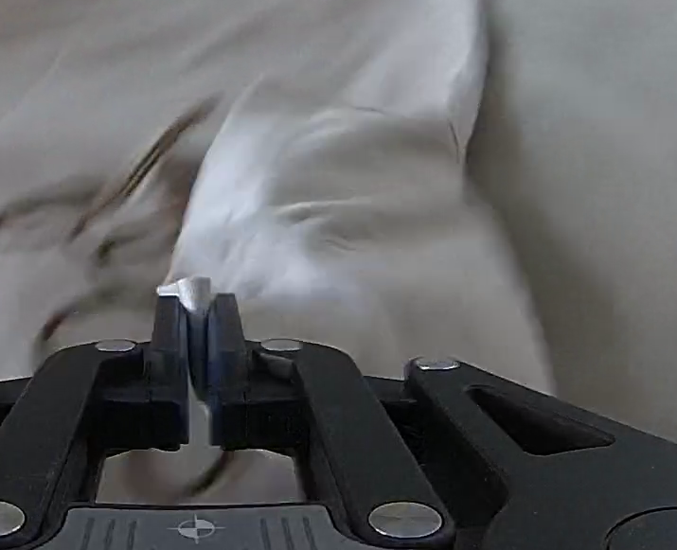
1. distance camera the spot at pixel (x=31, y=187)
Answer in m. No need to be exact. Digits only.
0.26
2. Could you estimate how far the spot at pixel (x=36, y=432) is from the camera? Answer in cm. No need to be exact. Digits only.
7
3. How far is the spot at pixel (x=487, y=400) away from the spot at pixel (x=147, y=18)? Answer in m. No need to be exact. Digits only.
0.35
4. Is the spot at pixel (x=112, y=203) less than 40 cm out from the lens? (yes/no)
Yes
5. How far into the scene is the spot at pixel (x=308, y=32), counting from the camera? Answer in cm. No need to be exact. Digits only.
38
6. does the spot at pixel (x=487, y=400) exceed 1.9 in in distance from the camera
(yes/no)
Yes
